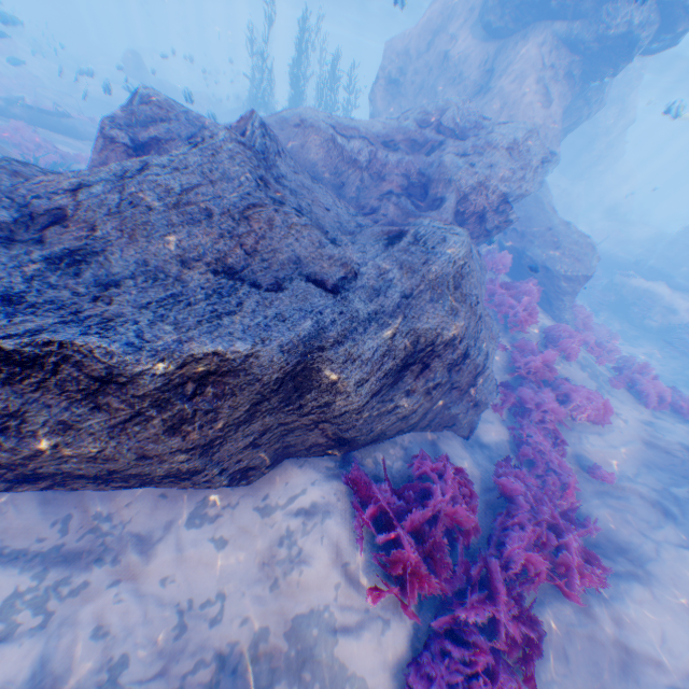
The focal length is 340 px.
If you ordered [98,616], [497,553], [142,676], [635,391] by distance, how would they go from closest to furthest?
[142,676]
[98,616]
[497,553]
[635,391]

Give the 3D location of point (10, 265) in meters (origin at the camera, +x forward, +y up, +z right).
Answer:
(3.01, 0.69, -2.92)

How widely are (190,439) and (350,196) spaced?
731cm

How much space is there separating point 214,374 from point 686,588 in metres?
8.37

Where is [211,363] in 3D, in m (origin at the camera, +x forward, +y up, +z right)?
(3.14, -0.17, -1.21)

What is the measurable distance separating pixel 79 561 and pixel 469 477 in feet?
18.7

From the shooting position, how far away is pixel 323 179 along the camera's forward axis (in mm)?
8727

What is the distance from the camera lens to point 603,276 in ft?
75.9

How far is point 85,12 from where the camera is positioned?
5184cm

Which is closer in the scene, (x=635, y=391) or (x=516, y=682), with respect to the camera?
(x=516, y=682)

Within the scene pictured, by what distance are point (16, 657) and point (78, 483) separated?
1606 millimetres

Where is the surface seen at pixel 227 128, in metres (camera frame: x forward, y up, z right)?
(4.78, 3.00, -1.62)

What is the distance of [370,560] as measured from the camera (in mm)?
4211

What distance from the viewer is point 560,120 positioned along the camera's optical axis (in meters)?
13.8

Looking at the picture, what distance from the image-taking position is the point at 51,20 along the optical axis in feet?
128

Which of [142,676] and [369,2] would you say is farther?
[369,2]

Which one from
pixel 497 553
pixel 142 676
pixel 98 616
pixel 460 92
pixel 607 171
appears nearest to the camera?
pixel 142 676

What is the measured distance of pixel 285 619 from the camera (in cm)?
382

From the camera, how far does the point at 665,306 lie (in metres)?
17.9

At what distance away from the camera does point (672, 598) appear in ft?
18.7

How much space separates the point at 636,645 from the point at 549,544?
199 centimetres

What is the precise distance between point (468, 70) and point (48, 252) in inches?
720

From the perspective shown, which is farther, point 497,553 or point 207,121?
point 207,121
